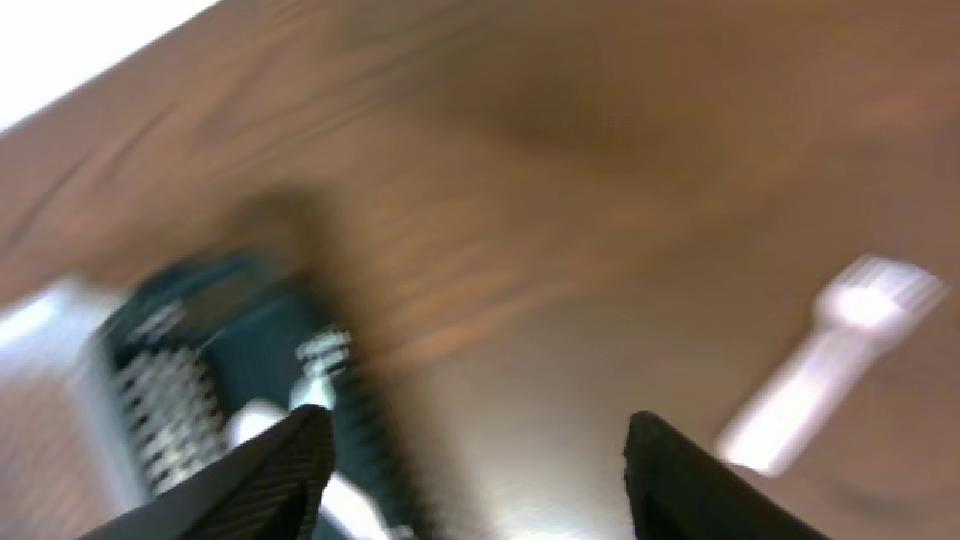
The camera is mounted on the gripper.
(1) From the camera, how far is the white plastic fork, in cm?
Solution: 31 cm
